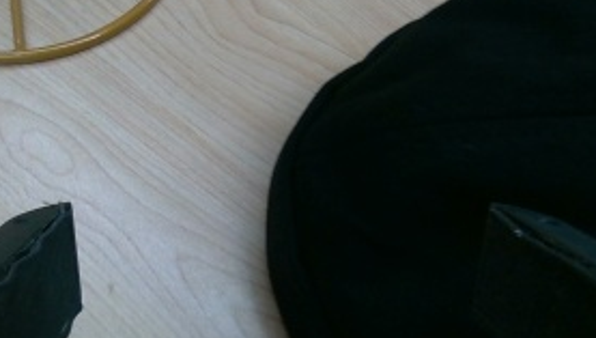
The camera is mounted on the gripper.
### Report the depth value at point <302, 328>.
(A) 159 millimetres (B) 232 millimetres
A

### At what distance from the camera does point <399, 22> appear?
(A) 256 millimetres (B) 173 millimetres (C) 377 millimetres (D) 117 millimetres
A

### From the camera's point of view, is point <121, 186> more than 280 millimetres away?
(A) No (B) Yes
A

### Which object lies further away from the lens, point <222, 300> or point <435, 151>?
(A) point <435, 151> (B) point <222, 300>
B

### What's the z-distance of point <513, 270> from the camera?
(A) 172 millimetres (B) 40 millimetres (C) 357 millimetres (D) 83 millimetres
D

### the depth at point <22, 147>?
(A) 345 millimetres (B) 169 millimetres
B

